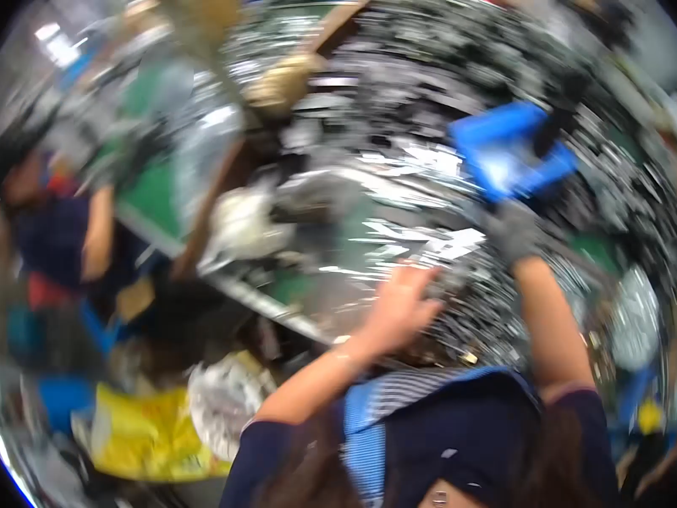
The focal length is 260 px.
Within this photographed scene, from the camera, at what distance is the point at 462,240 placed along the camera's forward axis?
376 millimetres

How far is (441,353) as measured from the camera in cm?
36.9

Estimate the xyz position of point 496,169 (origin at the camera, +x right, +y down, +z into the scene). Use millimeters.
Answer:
(245, -132, 335)

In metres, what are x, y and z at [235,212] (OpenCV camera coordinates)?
(-0.158, -0.063, 0.374)

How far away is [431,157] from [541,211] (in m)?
0.22

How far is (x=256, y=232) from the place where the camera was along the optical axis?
1.250ft

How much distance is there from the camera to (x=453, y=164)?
401 mm

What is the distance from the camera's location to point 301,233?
51.4 centimetres

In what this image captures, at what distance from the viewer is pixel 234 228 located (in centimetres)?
37.0

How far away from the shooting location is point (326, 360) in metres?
0.31

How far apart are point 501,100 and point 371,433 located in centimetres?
61.9

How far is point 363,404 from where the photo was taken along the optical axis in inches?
8.68

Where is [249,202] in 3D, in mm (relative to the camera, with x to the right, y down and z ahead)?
(-136, -78, 377)

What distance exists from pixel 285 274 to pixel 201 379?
0.53 m

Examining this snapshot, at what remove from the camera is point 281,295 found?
0.42 m

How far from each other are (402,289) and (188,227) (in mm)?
356
